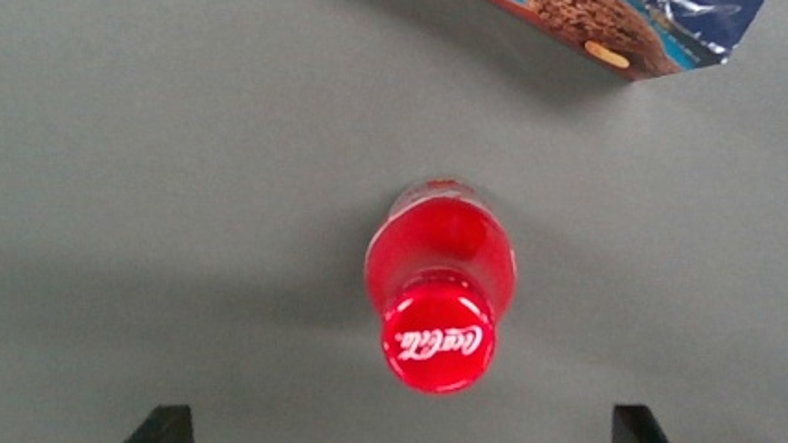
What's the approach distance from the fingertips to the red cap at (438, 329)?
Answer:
I'd say 15 mm.
